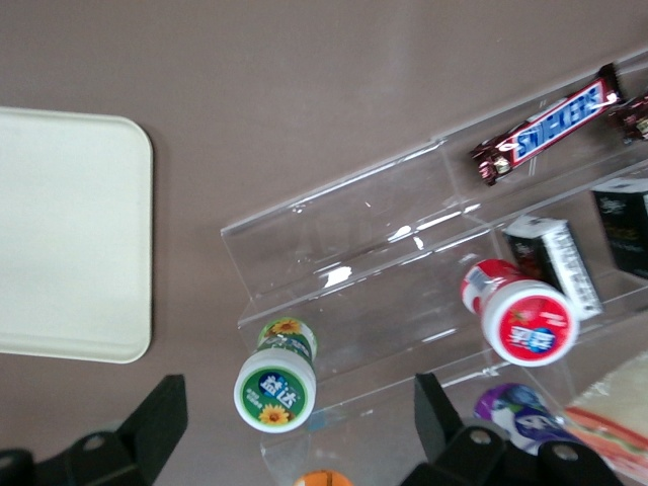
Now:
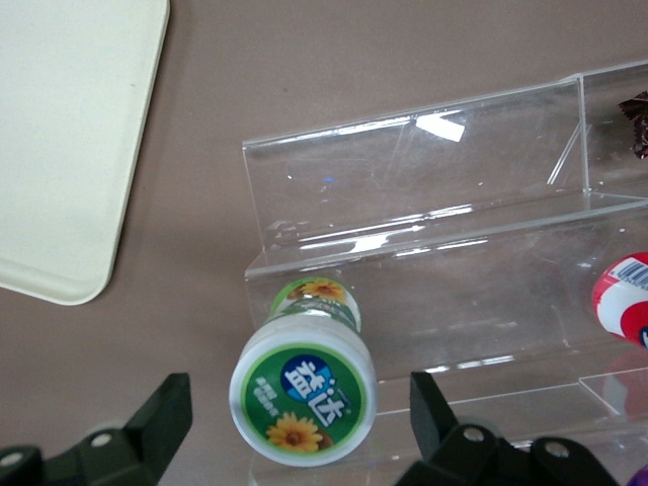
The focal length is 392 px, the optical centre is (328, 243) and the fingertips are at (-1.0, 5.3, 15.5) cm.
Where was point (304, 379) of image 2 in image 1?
[271, 385]
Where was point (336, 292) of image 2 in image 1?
[294, 326]
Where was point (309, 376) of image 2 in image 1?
[273, 383]
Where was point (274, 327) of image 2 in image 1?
[251, 360]
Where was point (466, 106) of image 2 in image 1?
[367, 173]
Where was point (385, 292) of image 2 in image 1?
[328, 317]
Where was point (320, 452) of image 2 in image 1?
[289, 422]
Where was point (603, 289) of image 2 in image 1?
[463, 289]
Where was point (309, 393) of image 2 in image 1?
[275, 392]
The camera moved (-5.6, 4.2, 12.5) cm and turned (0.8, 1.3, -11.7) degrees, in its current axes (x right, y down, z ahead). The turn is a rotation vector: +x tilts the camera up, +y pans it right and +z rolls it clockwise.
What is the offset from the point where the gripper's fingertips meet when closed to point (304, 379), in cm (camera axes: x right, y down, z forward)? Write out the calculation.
Match in image 1: (271, 385)
Lens distortion: small
Without the rotation = (271, 385) rotated by (-0.8, -1.3, 11.7) degrees = (233, 376)
Parallax in x = 233 - 304 = -71 px
Pixels from centre = 233 - 328 = -95 px
Depth = (focal length · move right - pixels from centre · move ahead) / parallax = (392 · (-5.6) - (-95) · 12.5) / (-71) = (-2195.2 - (-1187.5)) / (-71) = -1007.7 / (-71) = 14.2 cm
Right of the camera = (x - centre x) · depth / focal length = (304 - 328) · 14.2 / 392 = -0.9 cm
Down from the camera = (y - centre y) · depth / focal length = (379 - 243) · 14.2 / 392 = 4.9 cm
Offset = (right, down, depth) - fingertips = (-0.9, 4.9, 14.2) - (-1.0, 5.3, 15.5) = (0.1, -0.4, -1.3) cm
Would closing now pinch that exact spot? yes
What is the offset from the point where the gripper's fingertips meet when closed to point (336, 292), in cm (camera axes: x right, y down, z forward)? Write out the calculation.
Match in image 1: (294, 326)
Lens distortion: small
Without the rotation = (294, 326) rotated by (-0.8, -1.3, 11.7) degrees = (268, 322)
Parallax in x = 268 - 336 = -68 px
Pixels from centre = 268 - 328 = -60 px
Depth = (focal length · move right - pixels from centre · move ahead) / parallax = (392 · (-5.6) - (-60) · 12.5) / (-68) = (-2195.2 - (-750)) / (-68) = -1445.2 / (-68) = 21.3 cm
Right of the camera = (x - centre x) · depth / focal length = (336 - 328) · 21.3 / 392 = 0.4 cm
Down from the camera = (y - centre y) · depth / focal length = (292 - 243) · 21.3 / 392 = 2.7 cm
Offset = (right, down, depth) - fingertips = (0.4, 2.7, 21.3) - (-1.0, 5.3, 15.5) = (1.4, -2.6, 5.8) cm
Would closing now pinch that exact spot? no
